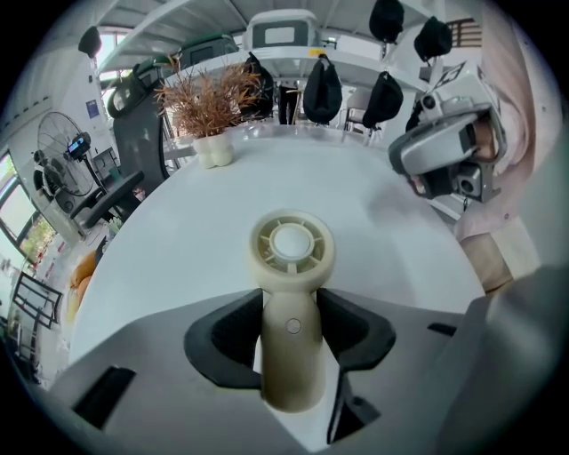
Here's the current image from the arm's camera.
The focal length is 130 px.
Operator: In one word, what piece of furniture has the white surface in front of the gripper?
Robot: Table
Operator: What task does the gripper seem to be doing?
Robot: Gripping a small hand-held fan
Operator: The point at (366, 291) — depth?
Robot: approximately 11.3 cm
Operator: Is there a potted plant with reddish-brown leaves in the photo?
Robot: Yes, there is.
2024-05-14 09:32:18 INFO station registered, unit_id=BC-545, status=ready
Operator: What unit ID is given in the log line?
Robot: BC-545
